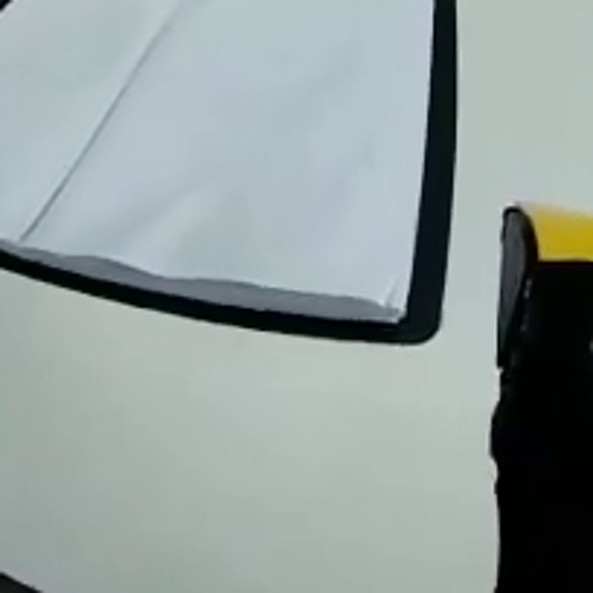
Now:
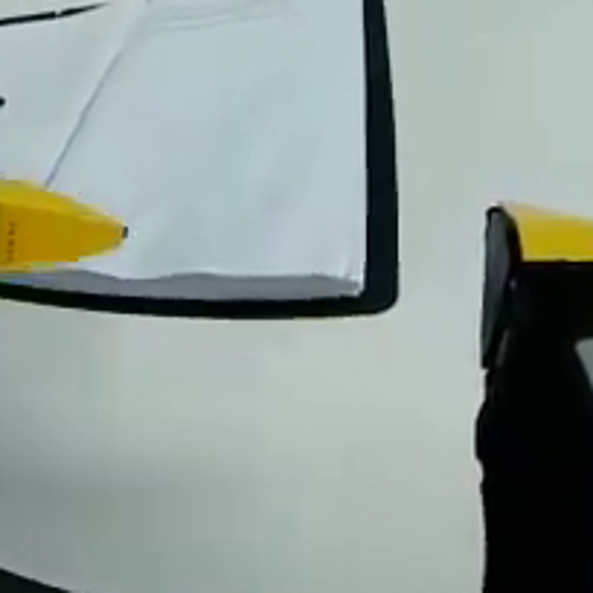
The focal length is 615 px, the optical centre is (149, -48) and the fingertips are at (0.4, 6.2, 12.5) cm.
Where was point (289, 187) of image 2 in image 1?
[342, 184]
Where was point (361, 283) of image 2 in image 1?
[402, 310]
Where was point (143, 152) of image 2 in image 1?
[190, 127]
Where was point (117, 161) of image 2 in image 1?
[161, 134]
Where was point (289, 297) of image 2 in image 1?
[325, 316]
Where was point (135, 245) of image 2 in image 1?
[169, 234]
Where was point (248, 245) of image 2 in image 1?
[290, 252]
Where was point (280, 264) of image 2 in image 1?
[320, 280]
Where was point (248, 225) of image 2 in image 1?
[297, 220]
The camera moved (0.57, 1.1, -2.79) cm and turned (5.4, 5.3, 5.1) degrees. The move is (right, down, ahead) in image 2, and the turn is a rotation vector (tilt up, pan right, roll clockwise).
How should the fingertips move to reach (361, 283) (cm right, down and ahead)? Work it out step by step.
Same point in image 1: (402, 310)
Lens distortion: too large to triangulate
Depth ≈ 22.4 cm
Right of the camera ≈ 9.0 cm
Down from the camera ≈ 14.1 cm
Offset = (right, down, depth) - fingertips = (9.0, 14.1, 22.4) - (0.4, 6.2, 12.5) = (8.6, 7.9, 9.9) cm
If I closed now, would that point be between the fingertips? no
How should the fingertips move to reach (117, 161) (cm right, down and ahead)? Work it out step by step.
Same point in image 1: (161, 134)
Lens distortion: small
Corrected for the turn = (161, 134) rotated by (-5.4, -5.3, -5.1) degrees = (123, 200)
Disparity in y = 200 - 161 = 39 px
Pixels from centre = 200 - (-48) = 248 px
Depth = (focal length × move down - pixels from centre × move ahead) / disparity = (615 × 1.1 - 248 × (-2.79)) / 39 = (676.5 - (-691.92)) / 39 = 1368.42 / 39 = 35.1 cm
Right of the camera ≈ -1.9 cm
Down from the camera ≈ 12.4 cm
Offset = (right, down, depth) - fingertips = (-1.9, 12.4, 35.1) - (0.4, 6.2, 12.5) = (-2.3, 6.2, 22.6) cm
If I closed now, would that point be between the fingertips? no
